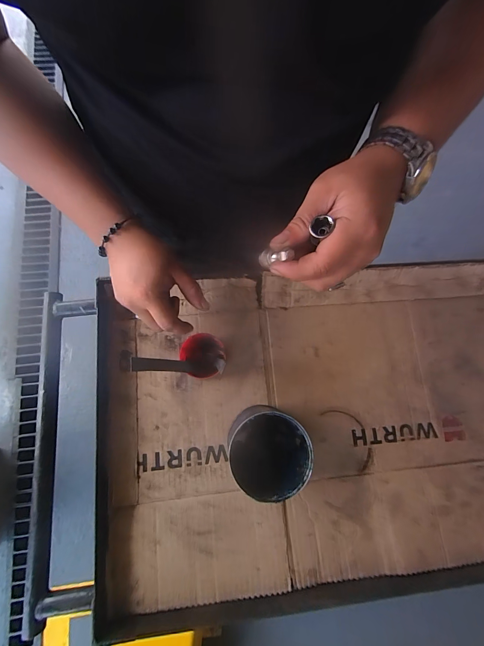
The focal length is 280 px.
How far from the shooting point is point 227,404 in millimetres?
432

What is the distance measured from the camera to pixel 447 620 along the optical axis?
1.30 m

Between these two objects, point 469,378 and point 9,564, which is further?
point 9,564

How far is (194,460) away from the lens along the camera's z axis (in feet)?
1.36

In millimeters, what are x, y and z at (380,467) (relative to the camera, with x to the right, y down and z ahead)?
(208, 218, 428)

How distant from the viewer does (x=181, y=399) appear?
1.412 feet

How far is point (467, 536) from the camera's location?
0.41 m

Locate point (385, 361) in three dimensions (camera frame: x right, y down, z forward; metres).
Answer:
(0.239, 0.063, 0.472)

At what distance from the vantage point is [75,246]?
130.5cm

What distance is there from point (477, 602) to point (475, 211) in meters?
2.10

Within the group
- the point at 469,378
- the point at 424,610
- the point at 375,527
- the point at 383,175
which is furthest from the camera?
the point at 424,610

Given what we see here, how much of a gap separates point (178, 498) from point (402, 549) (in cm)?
32.2

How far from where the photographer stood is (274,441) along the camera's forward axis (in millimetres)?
413

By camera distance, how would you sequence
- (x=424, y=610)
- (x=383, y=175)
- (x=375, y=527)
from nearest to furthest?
(x=383, y=175) → (x=375, y=527) → (x=424, y=610)

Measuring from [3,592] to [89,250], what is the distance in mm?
1326

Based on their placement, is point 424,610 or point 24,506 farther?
point 424,610

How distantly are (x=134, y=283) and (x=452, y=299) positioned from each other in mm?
524

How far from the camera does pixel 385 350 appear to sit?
1.559ft

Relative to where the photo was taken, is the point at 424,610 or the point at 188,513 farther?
the point at 424,610

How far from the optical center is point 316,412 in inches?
17.55

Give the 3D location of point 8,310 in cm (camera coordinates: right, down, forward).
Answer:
(-96.6, -5.1, 117.4)

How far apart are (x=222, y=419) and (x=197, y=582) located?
207 millimetres

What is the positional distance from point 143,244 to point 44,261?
123.6 cm
